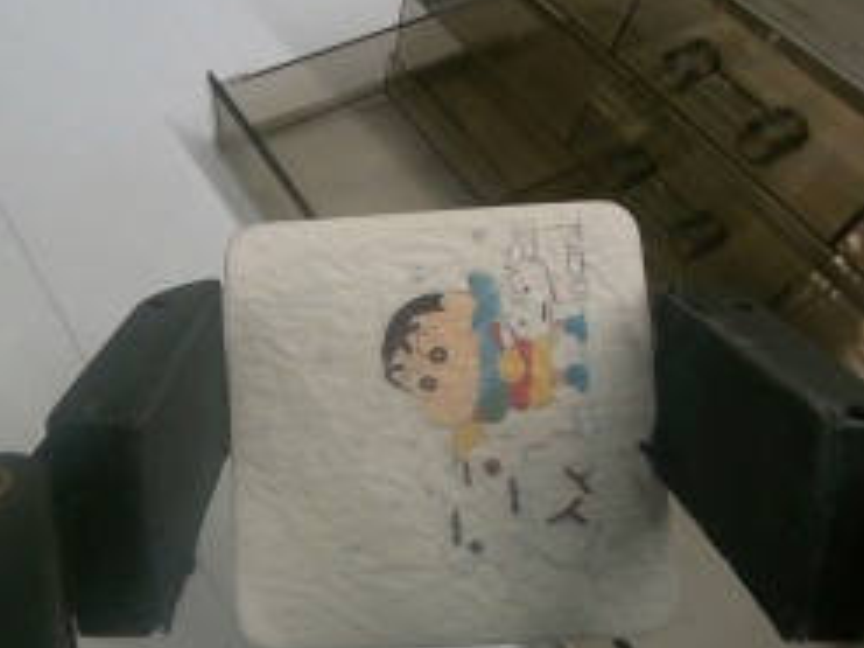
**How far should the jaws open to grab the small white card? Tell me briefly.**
It measures about 48 millimeters.

